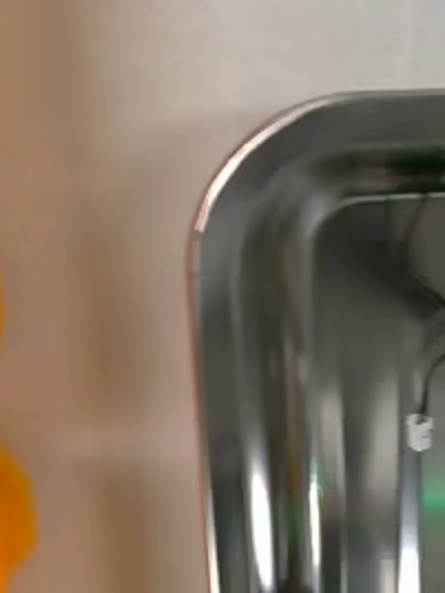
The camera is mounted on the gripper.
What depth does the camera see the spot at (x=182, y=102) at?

approximately 8.4 in

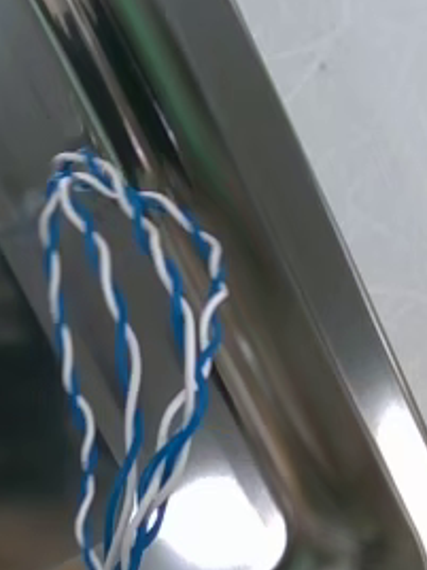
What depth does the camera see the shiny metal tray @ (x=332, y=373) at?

approximately 6.4 in

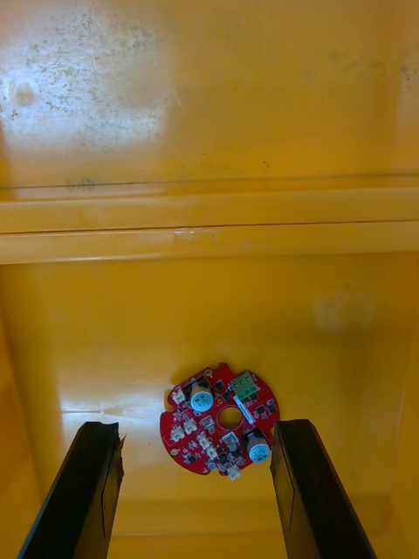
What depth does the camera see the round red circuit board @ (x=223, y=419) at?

approximately 10.4 in

